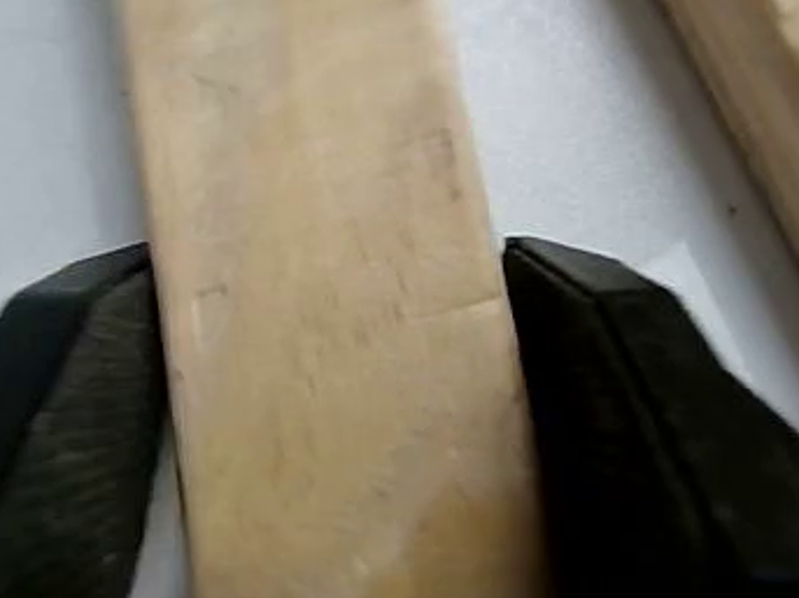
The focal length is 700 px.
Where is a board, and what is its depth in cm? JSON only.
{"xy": [362, 515], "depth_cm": 7.2}
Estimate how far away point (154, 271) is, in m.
0.081
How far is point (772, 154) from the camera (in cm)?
9.5
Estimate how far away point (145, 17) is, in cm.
8.5
